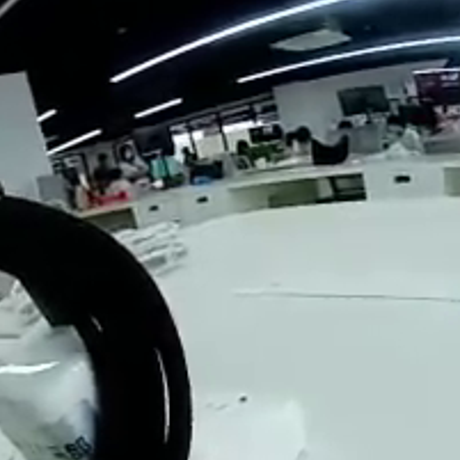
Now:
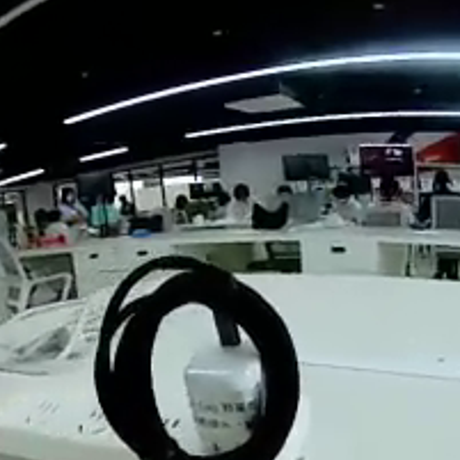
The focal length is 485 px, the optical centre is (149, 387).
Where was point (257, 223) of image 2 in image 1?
[318, 159]
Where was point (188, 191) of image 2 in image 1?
[248, 135]
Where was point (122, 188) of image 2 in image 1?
[182, 140]
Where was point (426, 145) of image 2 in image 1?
out of view
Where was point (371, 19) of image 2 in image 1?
out of view
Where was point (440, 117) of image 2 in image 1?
out of view
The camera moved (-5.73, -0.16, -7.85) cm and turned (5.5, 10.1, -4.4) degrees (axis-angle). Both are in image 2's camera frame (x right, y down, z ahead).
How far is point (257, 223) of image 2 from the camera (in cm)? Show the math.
In image 1: (318, 159)
Lens distortion: too large to triangulate
Depth by eye ≈ 319.2 cm
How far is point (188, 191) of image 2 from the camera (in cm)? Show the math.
In image 1: (248, 135)
Lens distortion: too large to triangulate
Depth by eye ≈ 533.4 cm
